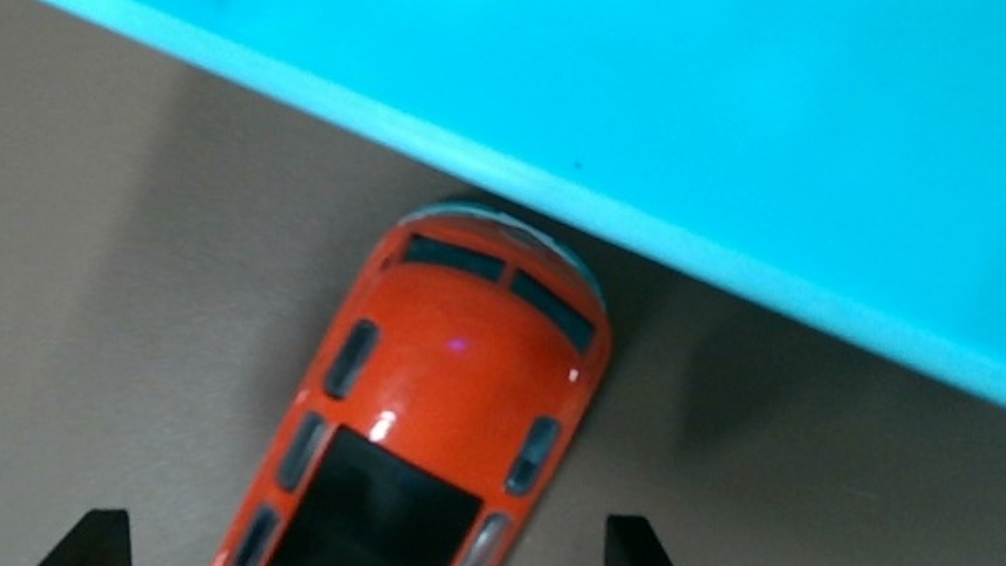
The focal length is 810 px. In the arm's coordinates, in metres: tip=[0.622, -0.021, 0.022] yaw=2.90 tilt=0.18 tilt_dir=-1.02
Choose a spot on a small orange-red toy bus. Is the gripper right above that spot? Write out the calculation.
Small orange-red toy bus: at (393, 508)
Where the gripper would land: (375, 533)
Error right in the image ≈ 0.008 m
Error up in the image ≈ 0.013 m
Image right, in the arm's axes = (cos(yaw), sin(yaw)) = (cos(2.90), sin(2.90)) = (-0.971, 0.239)
Image up, in the arm's axes = (-sin(yaw), cos(yaw)) = (-0.239, -0.971)
Move = error right · image right + error up · image up = 0.008 · (-0.971, 0.239) + 0.013 · (-0.239, -0.971) = (-0.011, -0.011) m
Goal = tip + move = (0.622, -0.021) + (-0.011, -0.011) = (0.611, -0.032) m
Length of the move = √((-0.011)² + (-0.011)²) = 0.016 m
Lined up (within 0.02 m)? 0.016 < 0.02, so yes
